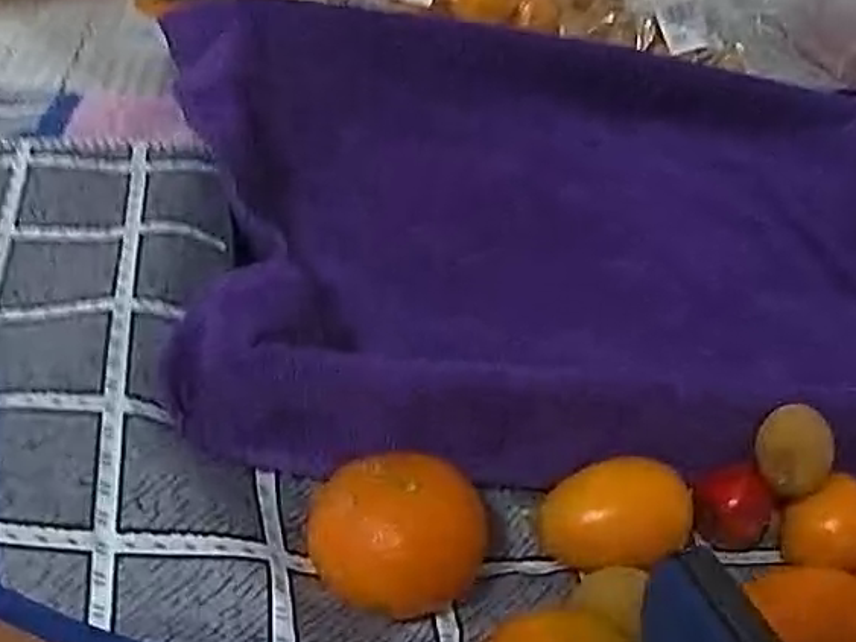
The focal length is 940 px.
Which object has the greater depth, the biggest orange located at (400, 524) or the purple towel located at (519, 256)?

the purple towel

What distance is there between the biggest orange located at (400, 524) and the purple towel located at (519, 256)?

5.7 in

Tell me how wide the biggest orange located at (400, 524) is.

1.7 in

